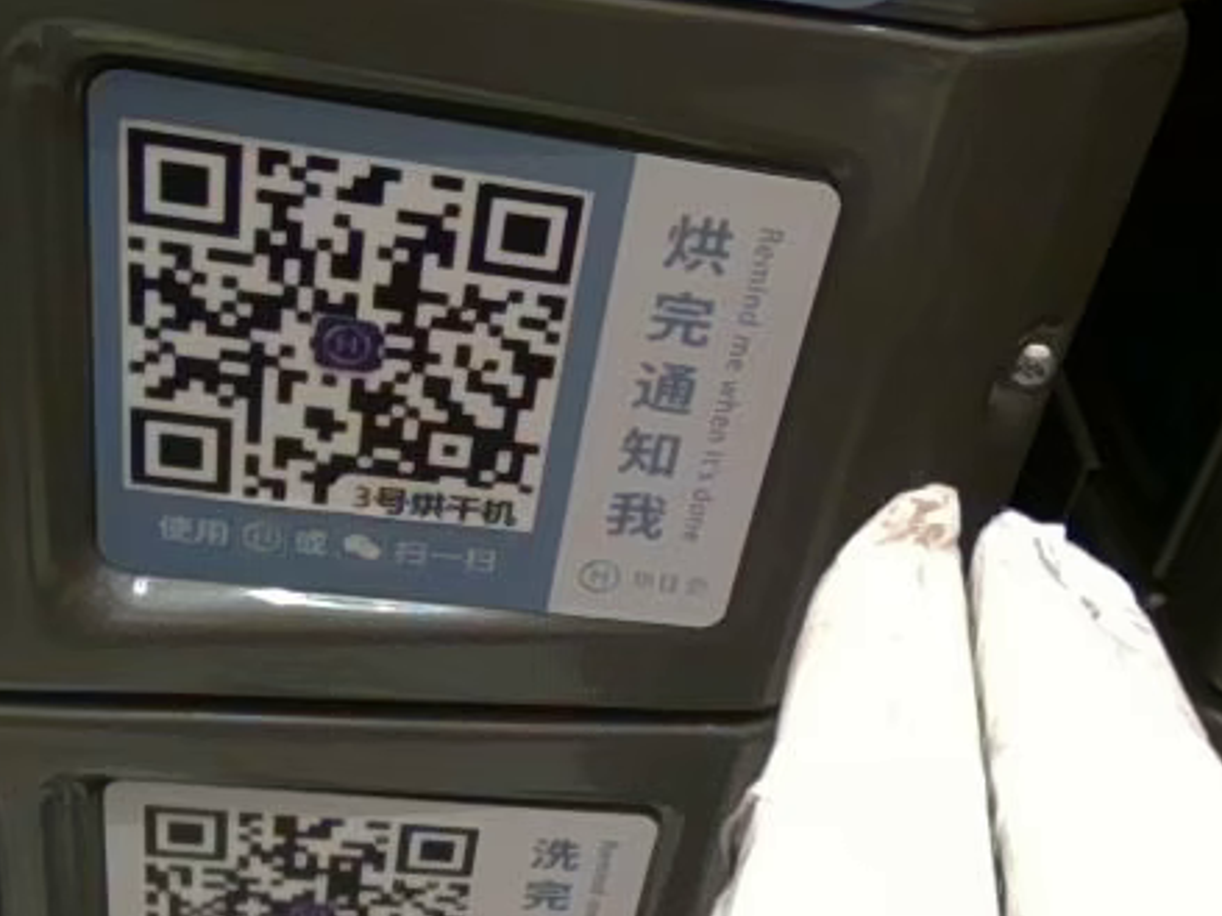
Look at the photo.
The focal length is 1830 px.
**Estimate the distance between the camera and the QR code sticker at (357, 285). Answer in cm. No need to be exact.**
About 25 centimetres

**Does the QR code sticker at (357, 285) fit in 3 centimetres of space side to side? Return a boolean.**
False

